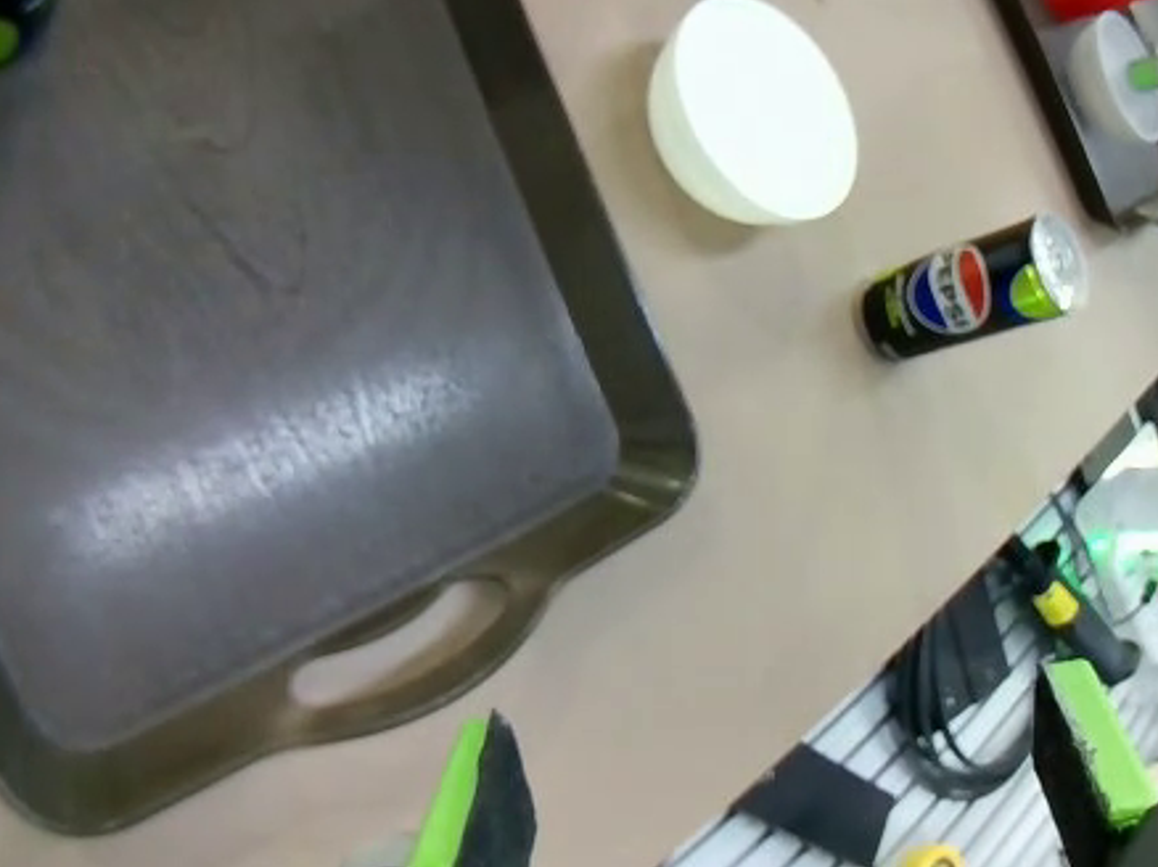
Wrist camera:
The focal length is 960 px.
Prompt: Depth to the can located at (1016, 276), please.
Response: 42.9 cm

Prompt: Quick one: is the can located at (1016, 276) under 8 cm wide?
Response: yep

